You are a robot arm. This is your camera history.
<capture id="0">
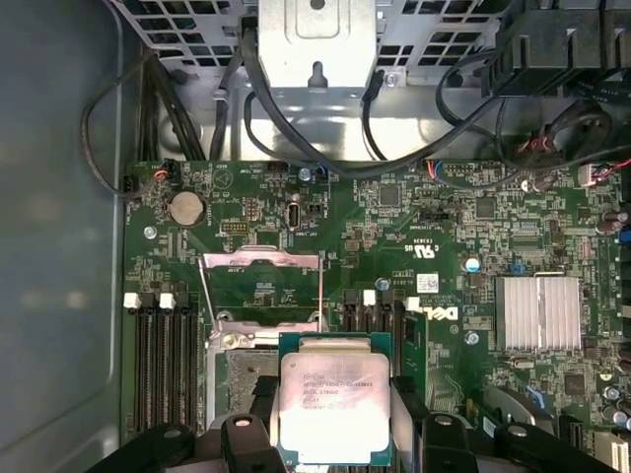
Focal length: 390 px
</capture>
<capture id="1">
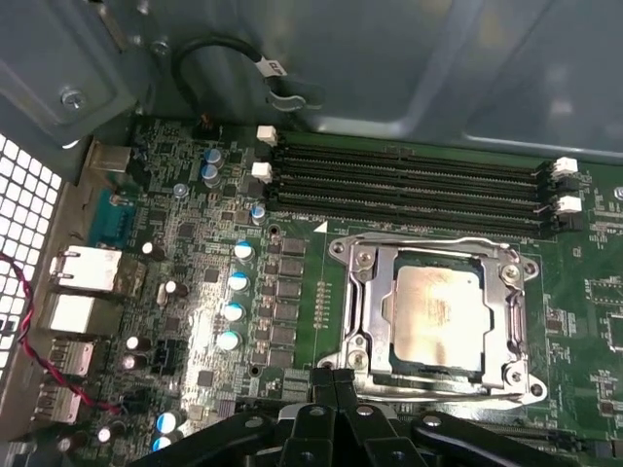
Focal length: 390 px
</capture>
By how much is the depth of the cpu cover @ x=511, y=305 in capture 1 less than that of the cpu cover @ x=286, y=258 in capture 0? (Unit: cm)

5.9 cm

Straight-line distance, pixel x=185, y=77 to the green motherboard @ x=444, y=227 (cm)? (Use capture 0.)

~19.3 cm

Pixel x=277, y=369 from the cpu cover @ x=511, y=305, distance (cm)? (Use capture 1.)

~11.1 cm

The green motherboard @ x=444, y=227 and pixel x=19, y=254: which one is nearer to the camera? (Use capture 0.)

pixel x=19, y=254

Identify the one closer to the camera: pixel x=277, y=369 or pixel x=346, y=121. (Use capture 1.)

pixel x=277, y=369

